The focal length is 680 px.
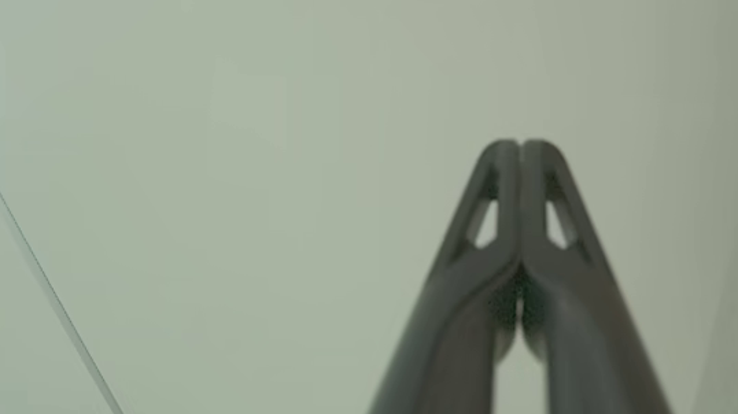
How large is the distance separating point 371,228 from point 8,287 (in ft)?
1.939

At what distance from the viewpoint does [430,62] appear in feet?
2.496

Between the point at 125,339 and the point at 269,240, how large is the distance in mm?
390

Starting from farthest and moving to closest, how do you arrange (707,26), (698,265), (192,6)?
(698,265) > (192,6) > (707,26)

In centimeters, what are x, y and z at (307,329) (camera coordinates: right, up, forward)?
(-9.0, -18.9, 114.4)

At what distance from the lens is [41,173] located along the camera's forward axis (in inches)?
40.01

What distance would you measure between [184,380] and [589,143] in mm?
860

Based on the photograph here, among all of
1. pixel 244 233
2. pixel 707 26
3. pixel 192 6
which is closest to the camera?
pixel 707 26

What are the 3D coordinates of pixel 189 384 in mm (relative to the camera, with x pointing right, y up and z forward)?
(-301, -303, 1321)

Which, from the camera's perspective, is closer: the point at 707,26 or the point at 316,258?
the point at 707,26

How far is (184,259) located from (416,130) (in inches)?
17.12

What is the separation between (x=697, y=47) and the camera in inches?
26.15

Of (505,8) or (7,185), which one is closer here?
(505,8)

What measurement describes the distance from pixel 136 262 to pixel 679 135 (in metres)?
0.801

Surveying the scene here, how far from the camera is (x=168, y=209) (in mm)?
1013

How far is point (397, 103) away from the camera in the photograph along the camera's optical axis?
2.654ft

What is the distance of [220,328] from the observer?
1.180 meters

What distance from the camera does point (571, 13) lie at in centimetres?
67.5

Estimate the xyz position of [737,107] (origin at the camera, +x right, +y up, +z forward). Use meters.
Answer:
(0.420, 0.112, 0.704)

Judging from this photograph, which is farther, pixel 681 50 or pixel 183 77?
pixel 183 77

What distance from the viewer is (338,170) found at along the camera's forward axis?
2.958 feet

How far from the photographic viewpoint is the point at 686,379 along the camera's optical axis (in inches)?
41.59

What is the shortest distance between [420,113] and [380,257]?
0.264m
